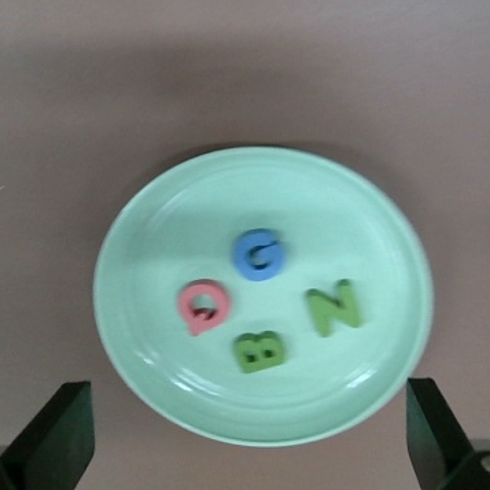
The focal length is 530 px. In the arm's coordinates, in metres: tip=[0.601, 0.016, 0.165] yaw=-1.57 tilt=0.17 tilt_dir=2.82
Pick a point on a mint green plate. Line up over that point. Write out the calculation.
Mint green plate: pixel (341, 229)
Where the gripper would land: (278, 219)
Gap right in the image ≈ 0.037 m
Gap up in the image ≈ -0.006 m
Image right, in the arm's axes = (cos(yaw), sin(yaw)) = (cos(-1.57), sin(-1.57)) = (0.001, -1.000)
Image up, in the arm's axes = (-sin(yaw), cos(yaw)) = (1.000, 0.001)
Move = gap right × image right + gap up × image up = 0.037 × (0.001, -1.000) + (-0.006) × (1.000, 0.001) = (-0.006, -0.037) m
Goal = tip + move = (0.601, 0.016) + (-0.006, -0.037) = (0.595, -0.021) m
Length of the move = √((-0.006)² + (-0.037)²) = 0.037 m
Already lined up (within 0.02 m)? 0.037 ≥ 0.02, so no
